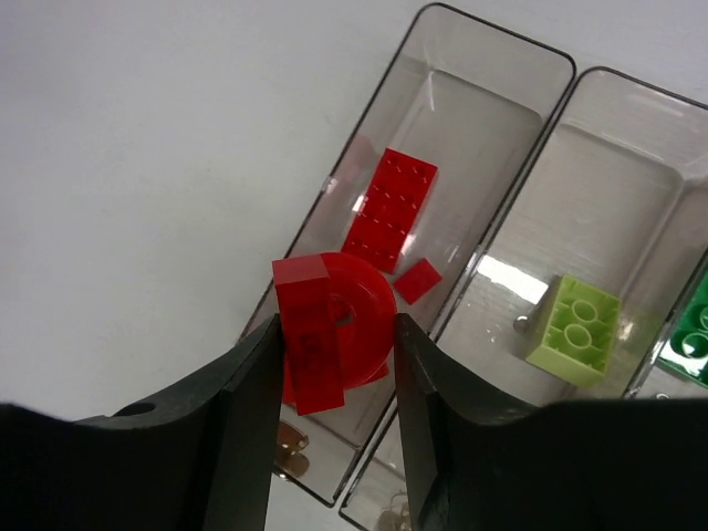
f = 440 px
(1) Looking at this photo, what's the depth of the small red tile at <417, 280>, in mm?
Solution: 246 millimetres
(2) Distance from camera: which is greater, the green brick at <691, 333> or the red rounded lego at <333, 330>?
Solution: the green brick
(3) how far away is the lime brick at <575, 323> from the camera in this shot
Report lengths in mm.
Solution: 214 millimetres
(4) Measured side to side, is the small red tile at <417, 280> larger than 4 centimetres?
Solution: nope
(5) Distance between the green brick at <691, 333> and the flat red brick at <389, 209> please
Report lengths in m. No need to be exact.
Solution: 0.16 metres
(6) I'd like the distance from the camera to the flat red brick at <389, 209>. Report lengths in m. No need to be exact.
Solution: 0.24 metres
